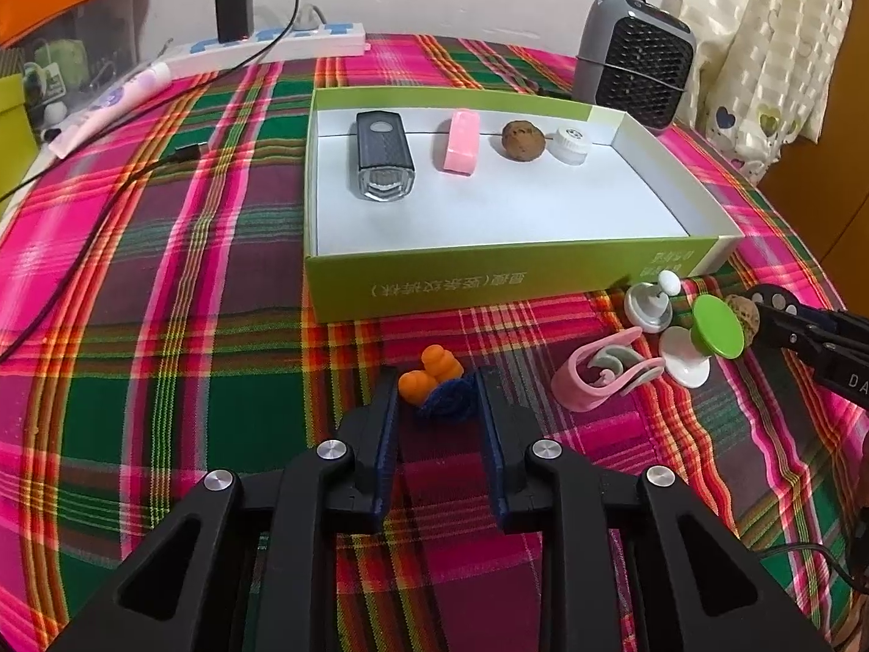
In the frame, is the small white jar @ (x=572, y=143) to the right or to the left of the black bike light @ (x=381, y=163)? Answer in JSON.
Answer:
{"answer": "right"}
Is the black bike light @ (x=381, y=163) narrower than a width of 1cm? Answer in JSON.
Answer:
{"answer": false}
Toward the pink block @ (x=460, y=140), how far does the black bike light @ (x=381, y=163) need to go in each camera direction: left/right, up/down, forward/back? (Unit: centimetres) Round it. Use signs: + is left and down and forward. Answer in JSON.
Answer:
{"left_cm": -4, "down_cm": -2, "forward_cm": 3}
